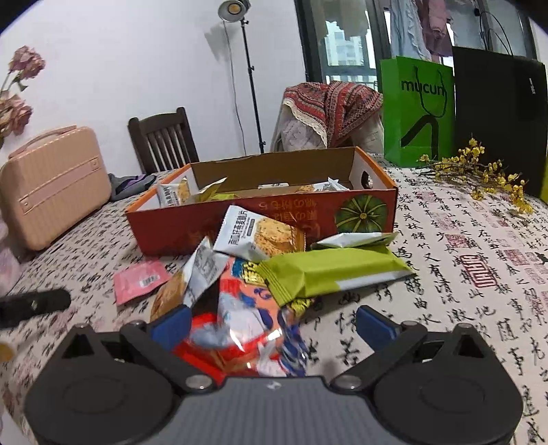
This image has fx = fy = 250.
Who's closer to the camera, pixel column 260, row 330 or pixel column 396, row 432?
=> pixel column 396, row 432
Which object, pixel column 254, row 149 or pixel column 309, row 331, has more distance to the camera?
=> pixel column 254, row 149
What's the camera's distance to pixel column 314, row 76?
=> 1615mm
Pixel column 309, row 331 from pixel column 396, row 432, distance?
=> 159mm
